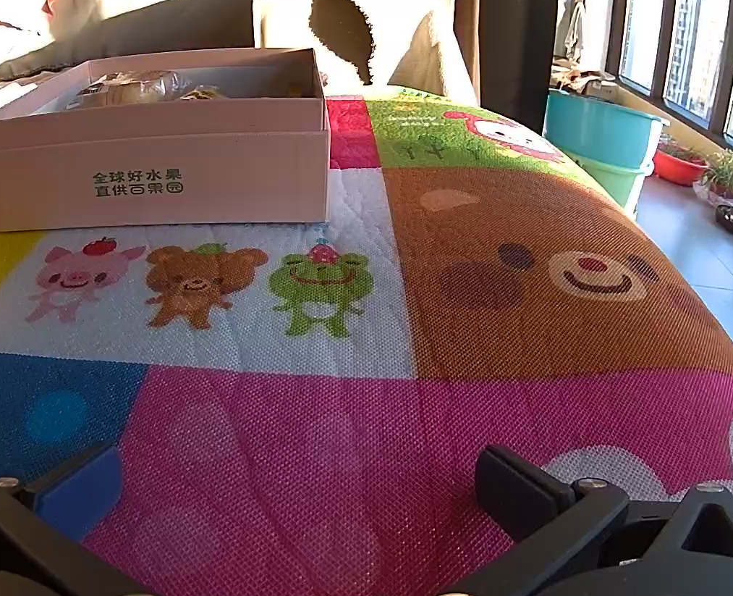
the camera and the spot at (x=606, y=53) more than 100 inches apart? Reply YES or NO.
YES
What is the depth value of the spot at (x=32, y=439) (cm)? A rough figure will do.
15 centimeters
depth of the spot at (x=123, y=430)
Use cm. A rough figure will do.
16 centimeters
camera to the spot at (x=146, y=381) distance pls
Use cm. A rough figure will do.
18 centimeters
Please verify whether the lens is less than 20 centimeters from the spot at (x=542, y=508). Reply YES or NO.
YES
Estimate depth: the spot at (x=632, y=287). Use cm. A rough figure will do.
25 centimeters
